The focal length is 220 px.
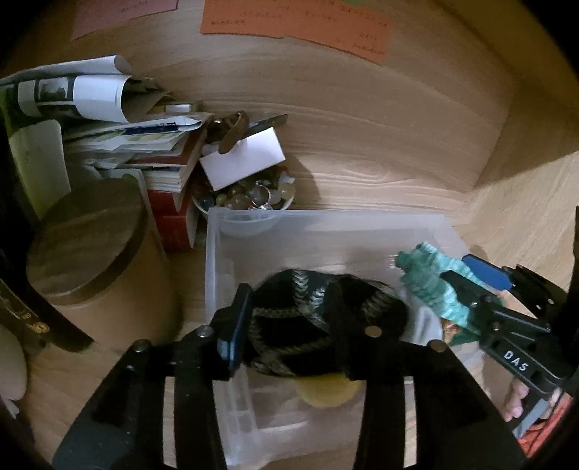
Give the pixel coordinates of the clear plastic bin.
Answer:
(325,220)

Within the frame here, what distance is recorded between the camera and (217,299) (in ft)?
0.376

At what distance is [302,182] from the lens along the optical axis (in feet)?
0.979

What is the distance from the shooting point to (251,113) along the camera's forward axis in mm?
220

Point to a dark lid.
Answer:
(90, 249)

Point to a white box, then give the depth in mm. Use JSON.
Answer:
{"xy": [242, 162], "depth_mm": 186}

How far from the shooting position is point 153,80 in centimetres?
16.1

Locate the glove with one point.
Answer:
[430, 285]

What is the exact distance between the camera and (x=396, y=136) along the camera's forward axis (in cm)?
26.4

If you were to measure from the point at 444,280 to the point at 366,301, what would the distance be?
0.220 feet

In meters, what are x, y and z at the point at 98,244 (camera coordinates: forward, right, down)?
(0.076, -0.089, 0.005)

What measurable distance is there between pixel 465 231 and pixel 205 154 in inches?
18.82

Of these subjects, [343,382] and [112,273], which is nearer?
[112,273]

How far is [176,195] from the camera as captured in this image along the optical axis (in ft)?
0.537

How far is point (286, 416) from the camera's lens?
125 millimetres

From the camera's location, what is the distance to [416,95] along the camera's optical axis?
0.218 meters

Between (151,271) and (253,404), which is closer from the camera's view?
(151,271)

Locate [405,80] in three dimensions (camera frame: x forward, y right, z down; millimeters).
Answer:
(202, 147, -195)

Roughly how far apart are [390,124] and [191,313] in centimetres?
31.9

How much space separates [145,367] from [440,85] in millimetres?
395

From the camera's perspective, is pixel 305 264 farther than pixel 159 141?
Yes
